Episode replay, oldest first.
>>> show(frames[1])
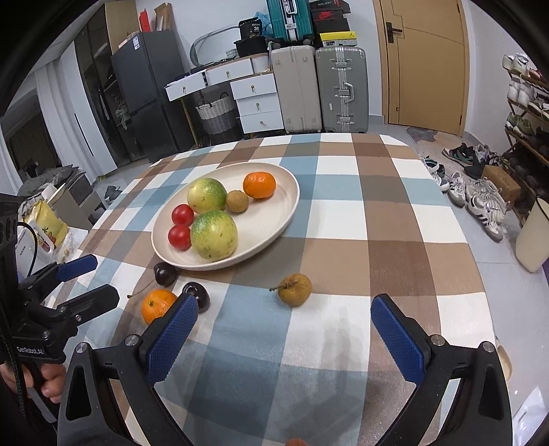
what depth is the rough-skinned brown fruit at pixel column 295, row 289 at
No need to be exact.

about 16 cm

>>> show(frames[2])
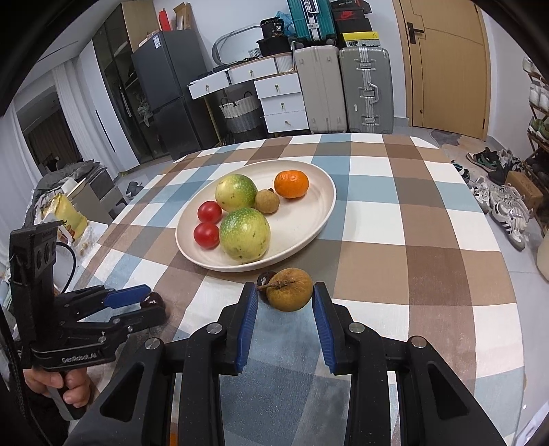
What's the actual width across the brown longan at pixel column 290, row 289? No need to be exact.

about 3 cm

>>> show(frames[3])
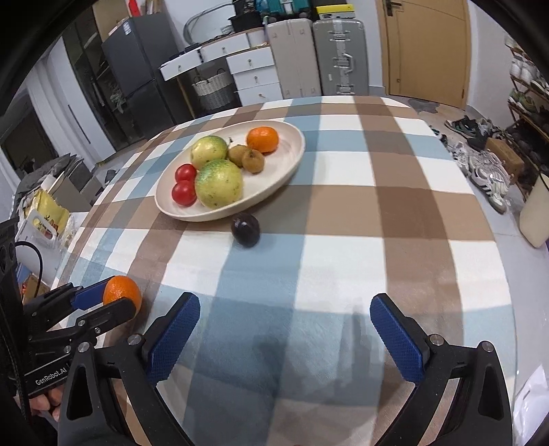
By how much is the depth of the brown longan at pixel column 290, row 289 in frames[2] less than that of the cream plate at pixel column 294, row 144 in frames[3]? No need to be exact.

13 cm

